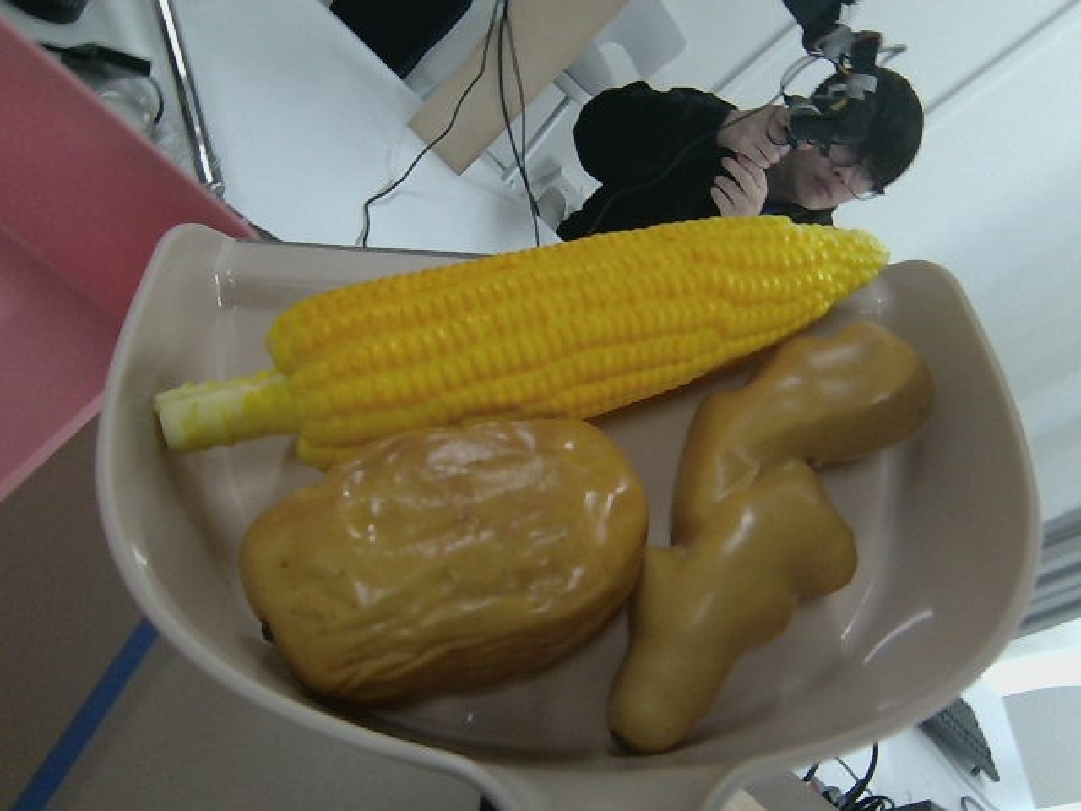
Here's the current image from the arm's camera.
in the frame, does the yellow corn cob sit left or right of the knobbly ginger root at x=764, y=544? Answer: left
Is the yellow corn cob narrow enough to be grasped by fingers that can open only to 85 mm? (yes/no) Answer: yes
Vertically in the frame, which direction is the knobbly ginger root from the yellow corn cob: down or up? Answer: down
